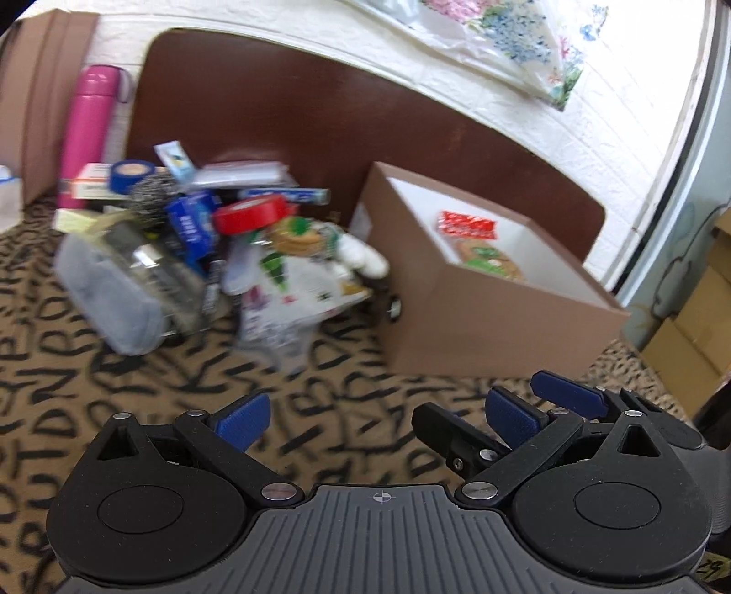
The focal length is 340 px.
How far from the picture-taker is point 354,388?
0.260 metres

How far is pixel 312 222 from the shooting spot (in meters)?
0.307

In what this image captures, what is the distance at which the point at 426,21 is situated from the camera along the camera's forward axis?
0.337 metres

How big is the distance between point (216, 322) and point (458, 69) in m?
0.468

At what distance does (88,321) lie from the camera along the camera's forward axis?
19.5cm

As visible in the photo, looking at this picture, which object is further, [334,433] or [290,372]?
[290,372]

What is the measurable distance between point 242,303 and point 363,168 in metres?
0.272

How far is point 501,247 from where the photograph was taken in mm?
556

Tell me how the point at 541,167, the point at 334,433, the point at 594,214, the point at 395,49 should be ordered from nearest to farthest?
the point at 334,433 → the point at 395,49 → the point at 541,167 → the point at 594,214

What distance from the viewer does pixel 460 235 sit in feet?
1.656

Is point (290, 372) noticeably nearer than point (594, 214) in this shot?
Yes

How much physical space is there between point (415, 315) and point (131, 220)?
26.0cm

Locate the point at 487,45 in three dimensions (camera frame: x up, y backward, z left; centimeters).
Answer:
(38.1, -36.3, -15.5)

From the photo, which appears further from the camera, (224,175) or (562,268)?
(562,268)

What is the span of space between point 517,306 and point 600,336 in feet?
0.559

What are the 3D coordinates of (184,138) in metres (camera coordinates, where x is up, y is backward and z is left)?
(0.225, -0.351, 0.254)

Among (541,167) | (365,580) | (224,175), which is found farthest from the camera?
(541,167)

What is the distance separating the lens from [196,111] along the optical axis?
1.102ft

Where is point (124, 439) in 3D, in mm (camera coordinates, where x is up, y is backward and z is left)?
(-37, -74, 74)

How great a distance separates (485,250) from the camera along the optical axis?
47.1 cm

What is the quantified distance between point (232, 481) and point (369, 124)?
447 mm

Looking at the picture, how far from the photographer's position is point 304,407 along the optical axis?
0.221 meters

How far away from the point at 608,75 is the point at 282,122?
632 millimetres
